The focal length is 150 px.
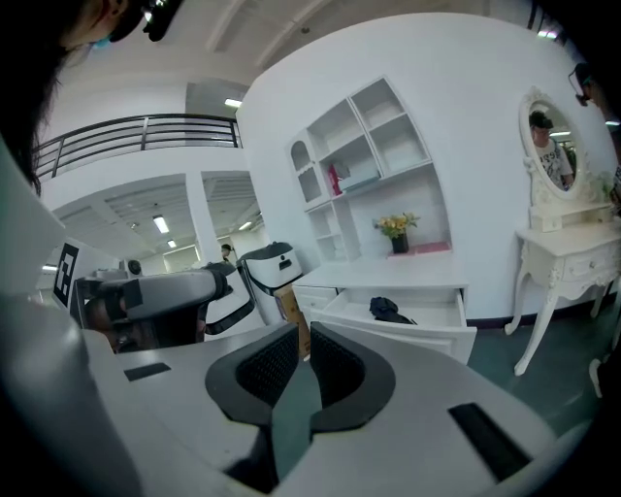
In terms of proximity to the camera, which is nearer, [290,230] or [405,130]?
[405,130]

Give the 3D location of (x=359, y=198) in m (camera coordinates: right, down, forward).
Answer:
(0.399, -0.401, 1.121)

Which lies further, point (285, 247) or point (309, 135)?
point (285, 247)

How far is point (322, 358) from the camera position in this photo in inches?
3.40

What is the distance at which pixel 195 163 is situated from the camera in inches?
59.21

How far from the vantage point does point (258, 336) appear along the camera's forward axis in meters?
0.081

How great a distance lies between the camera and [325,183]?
3.363 ft

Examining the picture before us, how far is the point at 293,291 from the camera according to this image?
111.5 centimetres

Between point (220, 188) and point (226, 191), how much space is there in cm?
18.6

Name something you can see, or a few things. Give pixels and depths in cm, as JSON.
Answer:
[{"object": "umbrella", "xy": [387, 309], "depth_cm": 52.8}, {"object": "drawer", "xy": [417, 337], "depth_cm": 32.5}]

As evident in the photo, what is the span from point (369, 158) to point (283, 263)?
1181 millimetres

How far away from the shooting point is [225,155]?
1795mm

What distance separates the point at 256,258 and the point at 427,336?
52.44 inches

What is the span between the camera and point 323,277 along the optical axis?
98.4cm

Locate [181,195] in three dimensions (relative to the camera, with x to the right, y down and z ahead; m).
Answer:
(-2.079, -0.855, 1.868)

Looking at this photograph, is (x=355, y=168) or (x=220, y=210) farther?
(x=220, y=210)

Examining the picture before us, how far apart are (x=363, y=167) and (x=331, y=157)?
26.0 centimetres

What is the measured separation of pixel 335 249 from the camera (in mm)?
1397
